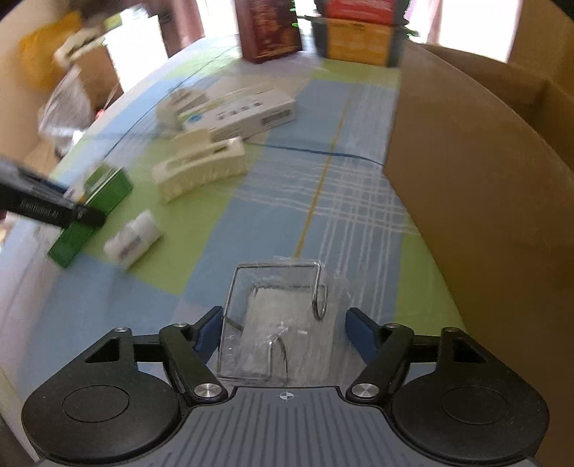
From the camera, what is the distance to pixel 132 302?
0.586 feet

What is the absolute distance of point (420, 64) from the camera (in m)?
0.122

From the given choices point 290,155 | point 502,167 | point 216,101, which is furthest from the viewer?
point 216,101

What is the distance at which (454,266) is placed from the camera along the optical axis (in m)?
0.156

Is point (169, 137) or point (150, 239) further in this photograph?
point (169, 137)

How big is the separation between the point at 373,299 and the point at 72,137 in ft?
3.779

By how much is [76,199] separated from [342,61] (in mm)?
445

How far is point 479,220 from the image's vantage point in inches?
4.76

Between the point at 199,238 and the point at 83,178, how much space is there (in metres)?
0.162

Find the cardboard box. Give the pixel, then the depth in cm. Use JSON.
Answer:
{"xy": [476, 201], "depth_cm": 11.9}

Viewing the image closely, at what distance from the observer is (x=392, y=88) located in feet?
1.052

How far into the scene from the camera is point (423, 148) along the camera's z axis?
6.19 inches

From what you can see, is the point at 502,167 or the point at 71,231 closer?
the point at 502,167

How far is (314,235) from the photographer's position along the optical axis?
0.200 meters

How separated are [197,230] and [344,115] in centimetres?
21.2

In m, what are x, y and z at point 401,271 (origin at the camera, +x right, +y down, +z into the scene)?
(0.084, 0.015, 0.180)

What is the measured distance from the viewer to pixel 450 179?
0.138 m

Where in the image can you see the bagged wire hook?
(276, 323)

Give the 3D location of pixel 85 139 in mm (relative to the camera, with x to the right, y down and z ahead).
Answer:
(-328, -182, 324)
